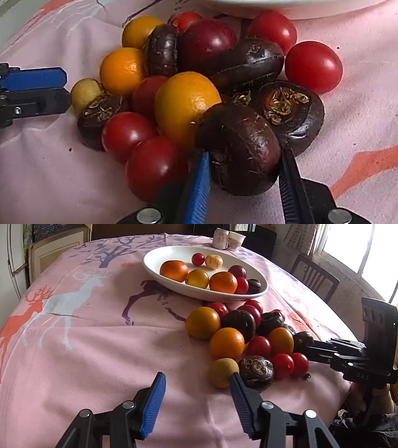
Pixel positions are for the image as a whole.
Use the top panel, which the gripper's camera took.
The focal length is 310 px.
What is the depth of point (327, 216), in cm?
7.6
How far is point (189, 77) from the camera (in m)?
0.150
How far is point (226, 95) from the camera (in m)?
0.158
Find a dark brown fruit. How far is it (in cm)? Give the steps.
Pixel: (241, 148)
Opposite edges: (218, 104), (262, 193)
Span in the image = √((262 - 218)² + (193 - 104)²) = 99 px
True span ≈ 3.9 cm
Depth = focal length · true span / span in the image = 310 · 3.9 / 99 = 12.2 cm
